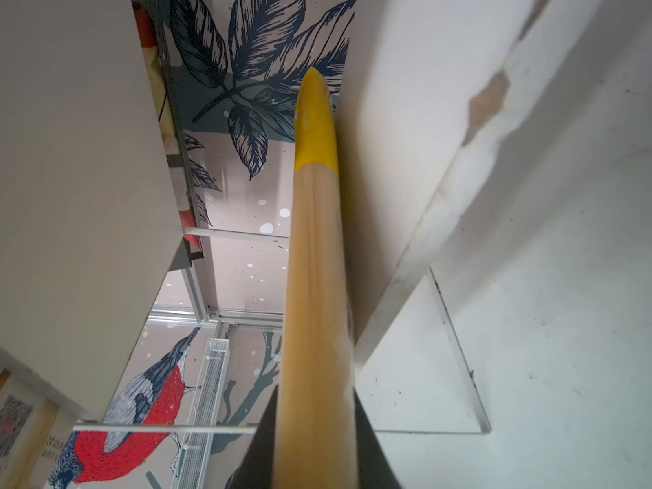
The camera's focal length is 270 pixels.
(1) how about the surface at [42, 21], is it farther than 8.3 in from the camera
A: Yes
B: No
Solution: B: No
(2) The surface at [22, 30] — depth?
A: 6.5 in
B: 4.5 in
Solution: B: 4.5 in
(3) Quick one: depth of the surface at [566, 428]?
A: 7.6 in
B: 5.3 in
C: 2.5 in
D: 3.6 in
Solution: A: 7.6 in
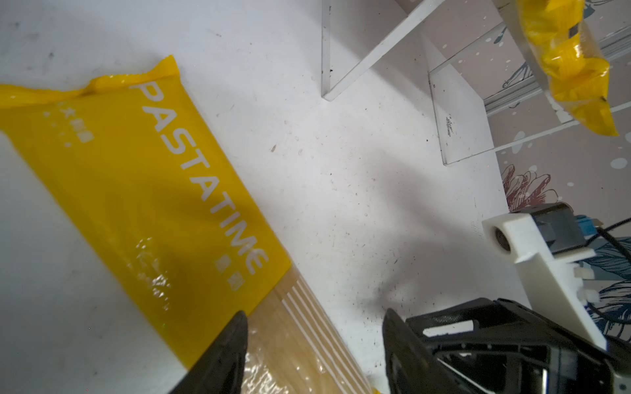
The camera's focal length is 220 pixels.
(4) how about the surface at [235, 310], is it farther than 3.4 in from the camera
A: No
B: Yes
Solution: B: Yes
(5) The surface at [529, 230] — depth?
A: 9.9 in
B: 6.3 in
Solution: B: 6.3 in
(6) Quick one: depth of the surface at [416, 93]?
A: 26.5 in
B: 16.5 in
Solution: B: 16.5 in
